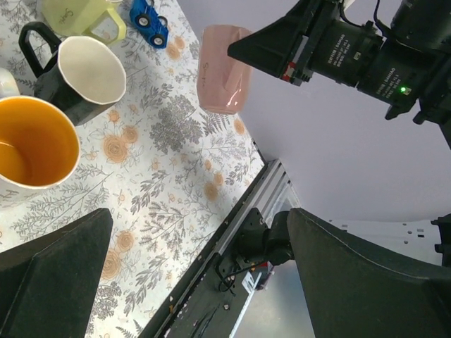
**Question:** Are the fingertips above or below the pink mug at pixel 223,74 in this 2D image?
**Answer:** In the 2D image, the fingertips are below the pink mug at pixel 223,74.

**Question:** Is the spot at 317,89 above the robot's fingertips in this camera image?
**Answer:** Yes.

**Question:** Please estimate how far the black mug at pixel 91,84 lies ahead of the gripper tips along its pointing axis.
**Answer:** Around 0.235 metres forward.

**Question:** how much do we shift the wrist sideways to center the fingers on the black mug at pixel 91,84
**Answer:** I'd say 0.137 metres left.

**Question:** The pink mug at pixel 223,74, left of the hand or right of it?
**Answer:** From what I can see, right.

